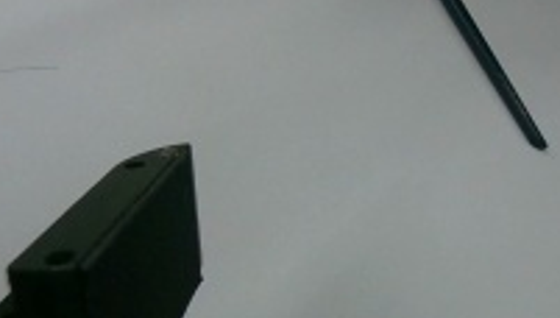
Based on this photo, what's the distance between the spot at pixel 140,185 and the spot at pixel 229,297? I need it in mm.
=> About 94 mm.
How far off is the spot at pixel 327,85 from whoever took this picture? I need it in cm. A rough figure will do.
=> About 23 cm.
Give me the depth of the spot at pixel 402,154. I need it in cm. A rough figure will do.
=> About 22 cm.
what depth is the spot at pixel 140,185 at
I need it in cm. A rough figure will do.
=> About 9 cm.
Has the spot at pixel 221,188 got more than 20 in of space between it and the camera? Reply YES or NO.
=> NO.
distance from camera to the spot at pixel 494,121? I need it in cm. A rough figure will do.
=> About 23 cm.
